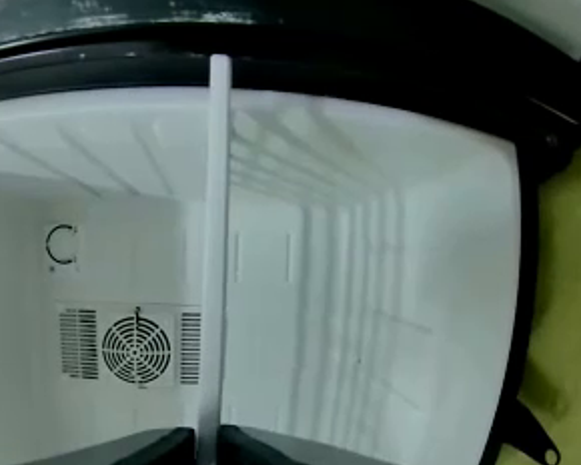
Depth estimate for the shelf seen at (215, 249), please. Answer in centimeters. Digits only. 10.0
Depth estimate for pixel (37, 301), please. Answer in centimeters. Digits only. 26.4
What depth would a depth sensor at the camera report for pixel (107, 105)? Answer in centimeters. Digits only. 12.0
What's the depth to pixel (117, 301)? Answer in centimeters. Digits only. 29.4
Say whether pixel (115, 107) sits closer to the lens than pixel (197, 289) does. yes
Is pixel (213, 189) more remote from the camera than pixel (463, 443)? no
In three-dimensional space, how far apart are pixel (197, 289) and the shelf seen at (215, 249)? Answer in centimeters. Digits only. 24.1
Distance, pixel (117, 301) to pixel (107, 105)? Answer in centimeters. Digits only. 24.8
